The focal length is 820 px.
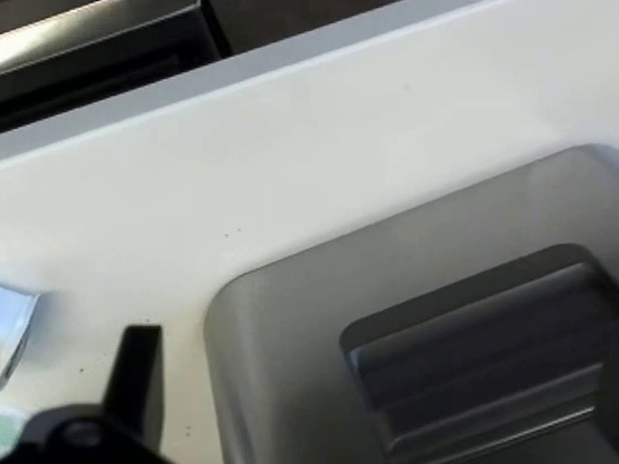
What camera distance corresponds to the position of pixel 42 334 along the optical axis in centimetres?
41.1

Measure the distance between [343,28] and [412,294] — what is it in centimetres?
13.5

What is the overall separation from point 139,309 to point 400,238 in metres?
0.138

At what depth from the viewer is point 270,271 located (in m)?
0.415

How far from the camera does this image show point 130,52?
0.413m

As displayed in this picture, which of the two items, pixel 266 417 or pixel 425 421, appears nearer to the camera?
pixel 425 421

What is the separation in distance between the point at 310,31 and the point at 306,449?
20.7 cm

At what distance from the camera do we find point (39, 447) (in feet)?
0.358

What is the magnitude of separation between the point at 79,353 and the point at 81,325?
0.71 inches

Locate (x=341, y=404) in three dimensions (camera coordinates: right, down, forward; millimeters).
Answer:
(12, 68, 319)

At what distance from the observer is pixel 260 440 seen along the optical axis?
0.318 metres

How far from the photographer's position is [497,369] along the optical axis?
299 mm

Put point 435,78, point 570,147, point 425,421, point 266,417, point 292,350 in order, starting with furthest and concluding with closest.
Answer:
point 570,147
point 435,78
point 292,350
point 266,417
point 425,421

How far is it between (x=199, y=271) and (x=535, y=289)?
0.165m

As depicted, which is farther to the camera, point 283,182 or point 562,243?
point 283,182

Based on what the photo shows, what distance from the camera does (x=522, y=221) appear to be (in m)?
0.385

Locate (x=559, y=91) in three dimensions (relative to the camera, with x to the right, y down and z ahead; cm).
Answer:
(11.9, -6.7, 41.3)

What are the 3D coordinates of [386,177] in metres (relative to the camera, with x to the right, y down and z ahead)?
(0.037, -0.027, 0.414)

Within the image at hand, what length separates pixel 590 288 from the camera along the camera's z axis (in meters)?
0.333

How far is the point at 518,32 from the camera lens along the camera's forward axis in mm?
395

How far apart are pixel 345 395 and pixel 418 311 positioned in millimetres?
52

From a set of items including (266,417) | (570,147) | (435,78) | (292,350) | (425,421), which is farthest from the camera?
(570,147)

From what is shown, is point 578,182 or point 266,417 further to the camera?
point 578,182
